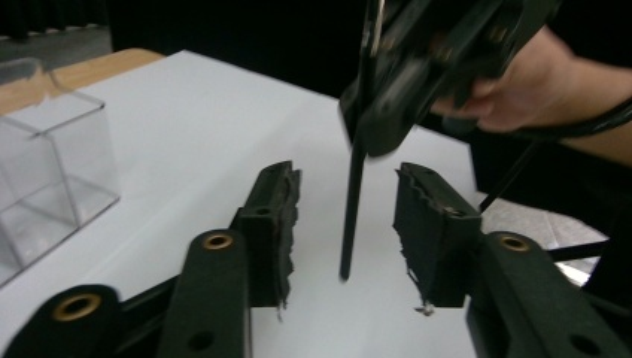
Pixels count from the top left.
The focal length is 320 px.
(1) How far would I have to move to get from the spot at pixel column 84, row 143 to the spot at pixel column 43, row 230 in a straight line? In inches, please.
Solution: Straight-line distance, the spot at pixel column 84, row 143 to the spot at pixel column 43, row 230: 2.5 inches.
(2) The spot at pixel column 374, row 142 — depth? In inches, please.
Solution: The spot at pixel column 374, row 142 appears at a camera distance of 4.9 inches.
(3) What distance separates the spot at pixel column 595, row 233 from the camera? In inches, please.
Solution: The estimated depth of the spot at pixel column 595, row 233 from the camera is 61.8 inches.
(4) From the camera, how far is the spot at pixel column 365, row 81? In inches, please.
Solution: The camera sees the spot at pixel column 365, row 81 at a depth of 4.9 inches.
(5) Tell me the distance from the viewpoint to the spot at pixel column 54, row 48. In inches, please.
Solution: The range from the camera to the spot at pixel column 54, row 48 is 73.1 inches.
(6) The spot at pixel column 43, row 230 is how far from the camera? In inches, please.
Solution: The spot at pixel column 43, row 230 is at a depth of 8.3 inches.
(7) Tell me the distance between the camera and the spot at pixel column 307, row 327. In inches, please.
Solution: The range from the camera to the spot at pixel column 307, row 327 is 8.6 inches.
(8) What's the spatial distance between the spot at pixel column 365, row 81 and the spot at pixel column 374, row 142? In inches, please.
Solution: Going straight from the spot at pixel column 365, row 81 to the spot at pixel column 374, row 142 covers 0.9 inches.
